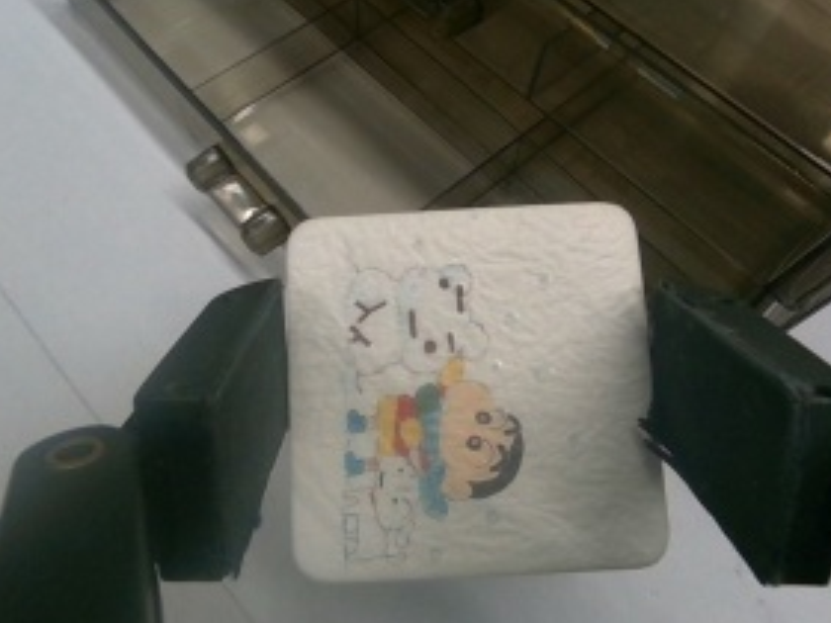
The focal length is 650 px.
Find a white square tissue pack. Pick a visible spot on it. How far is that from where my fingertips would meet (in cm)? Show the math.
Where the fingertips would meet: pixel (462, 327), depth ≈ 11.2 cm
White square tissue pack: pixel (479, 473), depth ≈ 8.5 cm
Forward = object depth - fingertip depth = 8.5 - 11.2 = -2.7 cm
Right of the fingertips ≈ 0.0 cm
Down from the fingertips ≈ 1.7 cm
Distance = sqrt(forward^2 + right^2 + down^2) = sqrt((-2.7)^2 + 0.0^2 + 1.7^2) = 3.2 cm
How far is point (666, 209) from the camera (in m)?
0.15
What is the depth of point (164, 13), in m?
0.22
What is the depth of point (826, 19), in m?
0.10
